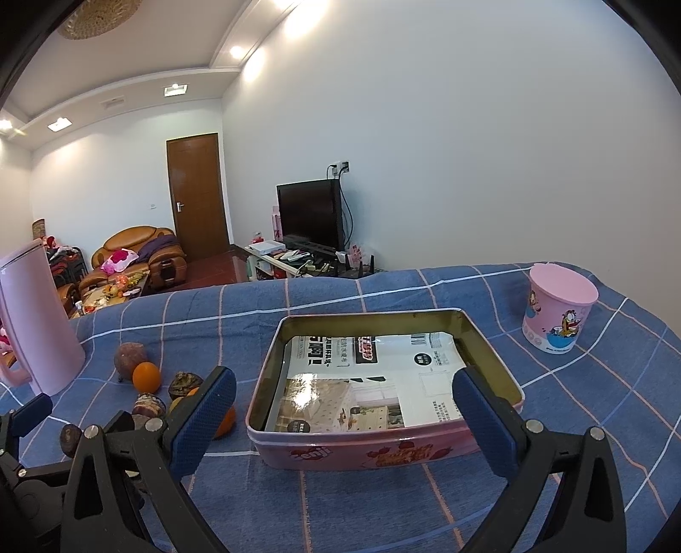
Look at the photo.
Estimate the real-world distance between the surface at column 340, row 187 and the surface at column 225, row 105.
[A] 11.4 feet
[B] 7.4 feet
[A] 11.4 feet
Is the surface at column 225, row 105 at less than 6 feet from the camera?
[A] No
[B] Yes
[A] No
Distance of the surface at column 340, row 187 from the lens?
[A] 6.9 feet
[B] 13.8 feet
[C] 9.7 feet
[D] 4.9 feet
[D] 4.9 feet
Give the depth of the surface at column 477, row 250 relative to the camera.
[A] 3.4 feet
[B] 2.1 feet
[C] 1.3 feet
[A] 3.4 feet
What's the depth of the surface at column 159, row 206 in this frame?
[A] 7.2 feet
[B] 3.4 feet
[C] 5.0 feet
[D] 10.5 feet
[D] 10.5 feet
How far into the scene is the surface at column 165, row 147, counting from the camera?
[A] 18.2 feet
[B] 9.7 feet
[B] 9.7 feet
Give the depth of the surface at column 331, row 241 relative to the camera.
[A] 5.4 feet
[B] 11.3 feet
[A] 5.4 feet
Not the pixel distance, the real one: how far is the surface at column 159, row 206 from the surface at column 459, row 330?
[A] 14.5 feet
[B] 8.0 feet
[A] 14.5 feet
